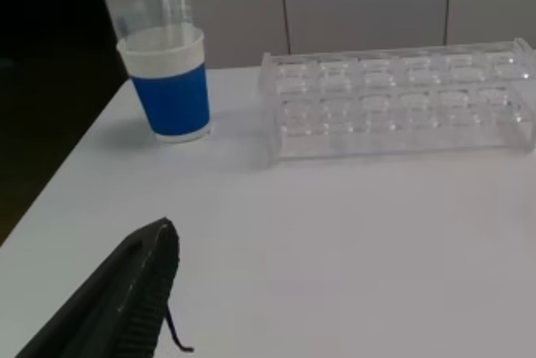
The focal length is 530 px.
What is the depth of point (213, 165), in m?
0.481
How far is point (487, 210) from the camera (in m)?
0.407
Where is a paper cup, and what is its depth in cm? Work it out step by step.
Location: (165, 68)
Edge pixels: (159, 27), (167, 140)
Apparent span = √((167 - 159)² + (140 - 27)²) = 113 px
Physical span ≈ 10.3 cm
Distance from the camera = focal length · physical span / apparent span = 530 · 10.3 / 113 = 48.3 cm
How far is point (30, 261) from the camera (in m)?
0.393
